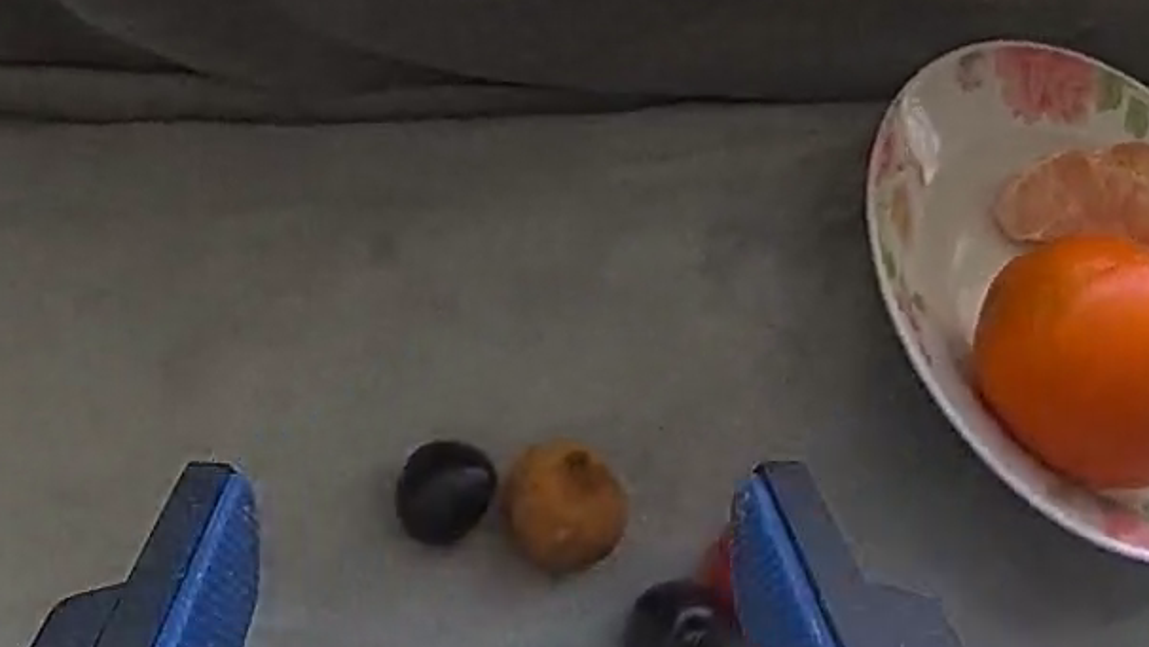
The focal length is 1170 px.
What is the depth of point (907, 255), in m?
0.31
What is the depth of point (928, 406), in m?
0.31
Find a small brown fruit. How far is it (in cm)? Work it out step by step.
Location: (565, 499)
Opposite edges: (517, 461), (608, 553)
Apparent size = sqrt((608 - 517)**2 + (553 - 461)**2) = 129 px
Real size ~ 2.9 cm
Distance from the camera = focal length * real size / apparent size = 1170 * 2.9 / 129 = 26.3 cm
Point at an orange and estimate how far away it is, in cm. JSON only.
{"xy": [1102, 363], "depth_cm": 26.0}
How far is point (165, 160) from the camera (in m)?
0.30
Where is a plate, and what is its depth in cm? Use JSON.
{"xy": [975, 114], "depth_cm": 34.7}
